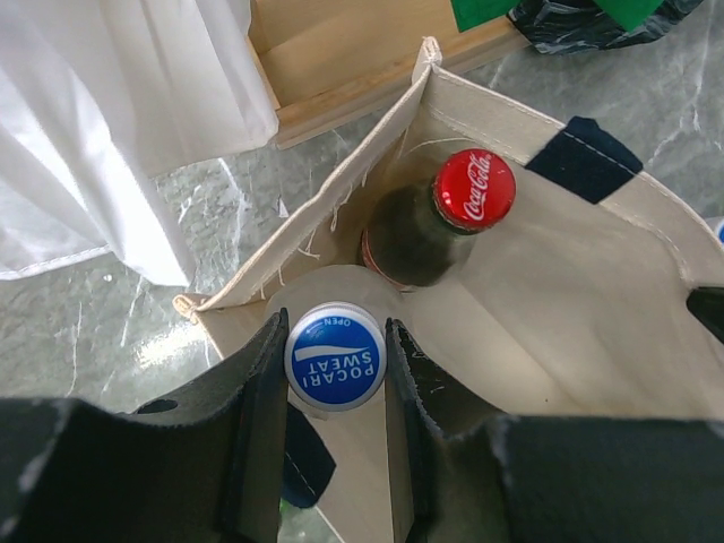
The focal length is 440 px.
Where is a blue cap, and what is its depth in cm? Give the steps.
Pixel: (335, 355)
Endpoints: (285, 356), (385, 356)
Span in the image = 385 - 285 = 100 px
Physical span ≈ 2.6 cm
Depth = focal length · physical span / span in the image = 440 · 2.6 / 100 = 11.4 cm
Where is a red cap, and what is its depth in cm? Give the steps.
Pixel: (473, 189)
Endpoints: (450, 221), (499, 157)
Span in the image = √((499 - 450)² + (221 - 157)²) = 81 px
Physical span ≈ 2.7 cm
Depth = focal length · physical span / span in the image = 440 · 2.7 / 81 = 14.7 cm
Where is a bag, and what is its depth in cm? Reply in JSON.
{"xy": [563, 317], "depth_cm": 33.7}
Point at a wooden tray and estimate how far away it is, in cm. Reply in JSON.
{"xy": [335, 59], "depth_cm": 43.3}
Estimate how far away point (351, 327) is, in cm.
12.0
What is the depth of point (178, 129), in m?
0.17
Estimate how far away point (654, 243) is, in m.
0.20
